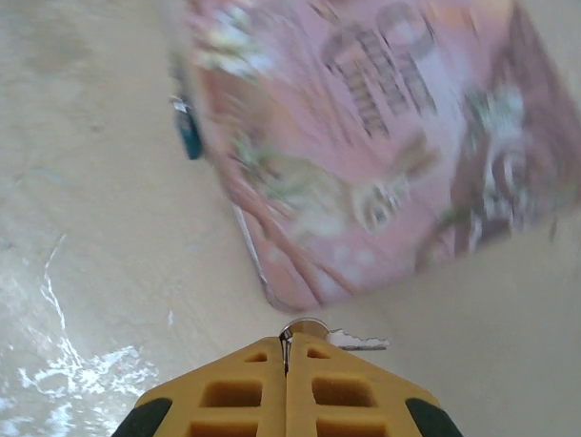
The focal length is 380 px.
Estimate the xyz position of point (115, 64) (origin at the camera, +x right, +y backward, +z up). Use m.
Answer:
(-0.119, -0.252, 0.105)

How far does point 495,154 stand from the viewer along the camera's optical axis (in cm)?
17.7

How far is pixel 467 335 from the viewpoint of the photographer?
0.804 feet

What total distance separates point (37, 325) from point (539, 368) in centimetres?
31.5

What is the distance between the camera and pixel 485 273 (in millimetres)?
256

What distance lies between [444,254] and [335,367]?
107 millimetres

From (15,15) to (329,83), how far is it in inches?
9.05

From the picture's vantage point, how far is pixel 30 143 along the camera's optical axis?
0.768ft

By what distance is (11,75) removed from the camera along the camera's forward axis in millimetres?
242

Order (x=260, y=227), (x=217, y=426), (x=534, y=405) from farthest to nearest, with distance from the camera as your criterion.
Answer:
1. (x=534, y=405)
2. (x=260, y=227)
3. (x=217, y=426)

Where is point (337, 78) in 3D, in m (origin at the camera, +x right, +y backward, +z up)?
(0.022, -0.176, 0.066)

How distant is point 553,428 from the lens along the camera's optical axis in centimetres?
24.0

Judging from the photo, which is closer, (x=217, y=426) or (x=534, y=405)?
(x=217, y=426)

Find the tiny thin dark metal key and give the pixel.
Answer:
[350,340]

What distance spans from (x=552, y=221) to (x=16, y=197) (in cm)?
36.1

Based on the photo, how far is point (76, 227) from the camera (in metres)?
0.23

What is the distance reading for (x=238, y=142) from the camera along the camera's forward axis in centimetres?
16.3
